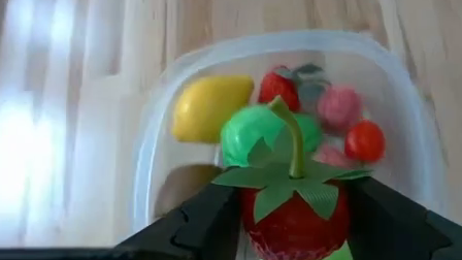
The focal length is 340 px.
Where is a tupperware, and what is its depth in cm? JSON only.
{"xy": [359, 64], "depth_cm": 23.4}
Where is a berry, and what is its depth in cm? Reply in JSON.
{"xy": [365, 139], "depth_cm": 19.2}
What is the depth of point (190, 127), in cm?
21.6
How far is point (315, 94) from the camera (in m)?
0.215
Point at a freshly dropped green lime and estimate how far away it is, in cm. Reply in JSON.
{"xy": [254, 124], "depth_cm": 18.6}
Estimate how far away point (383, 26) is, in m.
0.236
